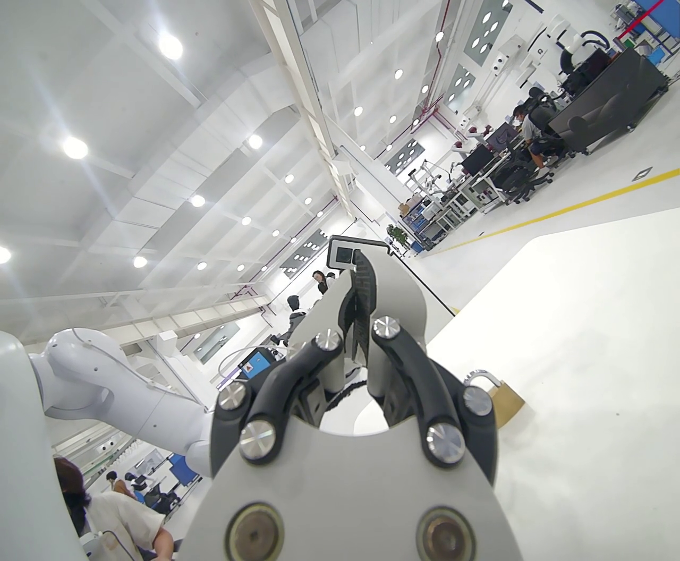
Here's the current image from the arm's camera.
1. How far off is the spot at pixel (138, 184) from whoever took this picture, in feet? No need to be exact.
11 feet
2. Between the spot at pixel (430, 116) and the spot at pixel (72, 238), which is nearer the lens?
the spot at pixel (72, 238)
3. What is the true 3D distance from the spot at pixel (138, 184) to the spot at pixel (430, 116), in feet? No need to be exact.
23 feet
